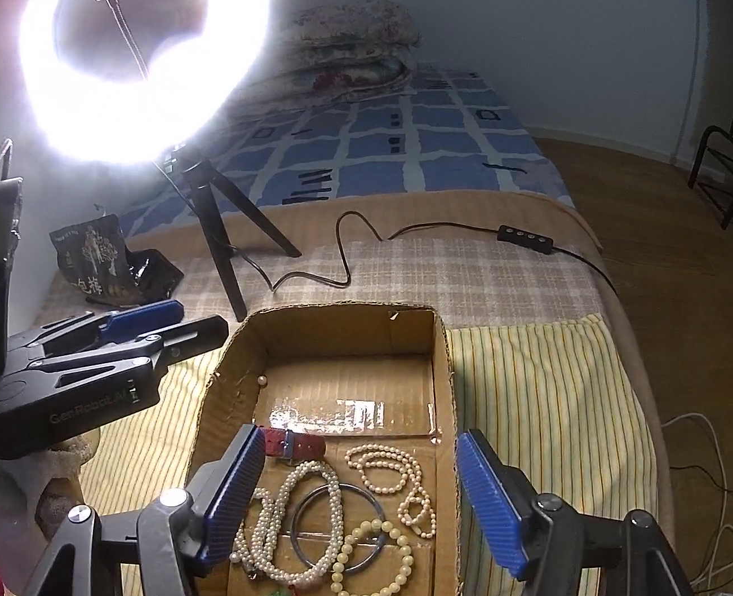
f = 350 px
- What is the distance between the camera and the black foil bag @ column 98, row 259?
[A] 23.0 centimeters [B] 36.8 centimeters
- [B]
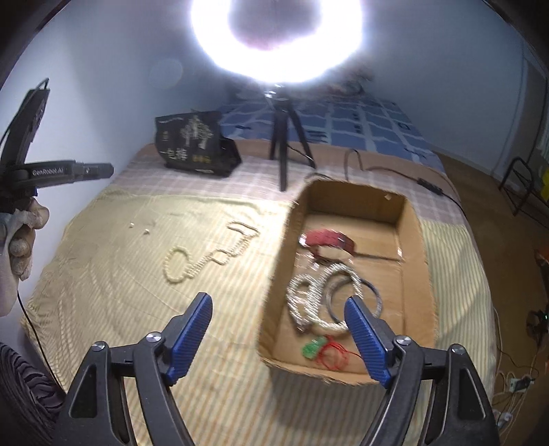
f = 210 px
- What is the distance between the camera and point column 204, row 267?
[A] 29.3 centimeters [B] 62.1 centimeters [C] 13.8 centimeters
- [A]
